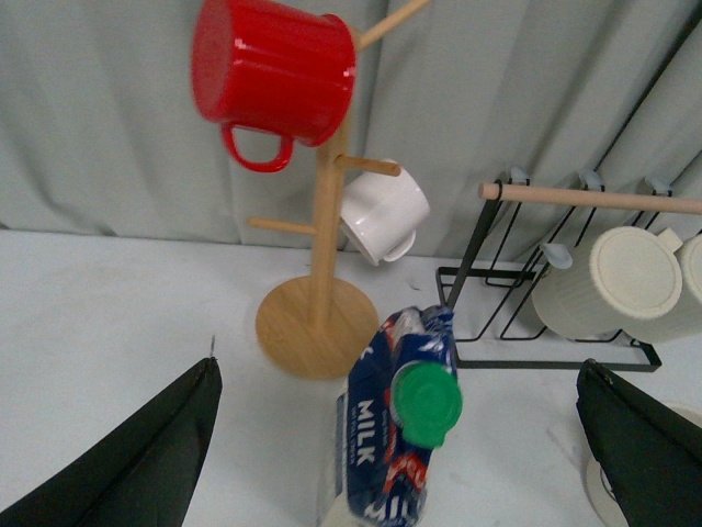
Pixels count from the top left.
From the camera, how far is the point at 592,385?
9.3 centimeters

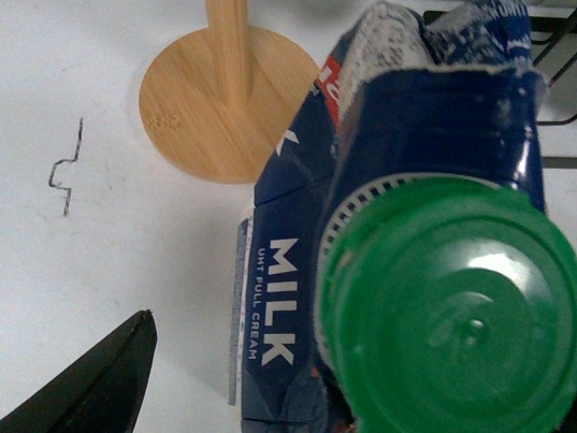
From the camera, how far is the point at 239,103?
27.6 centimeters

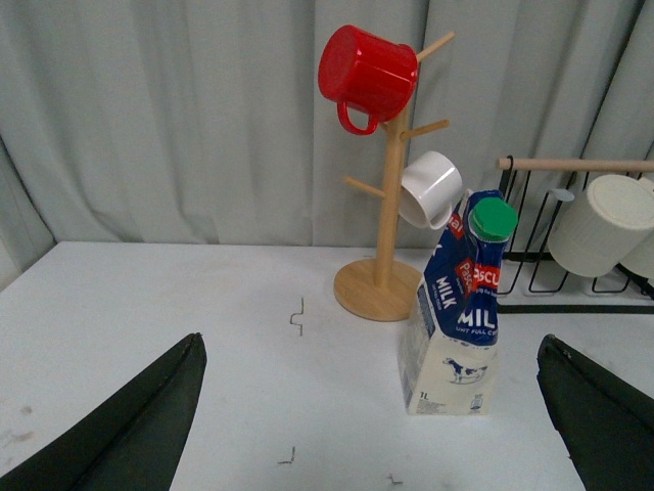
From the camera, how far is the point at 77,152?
54.0 centimeters

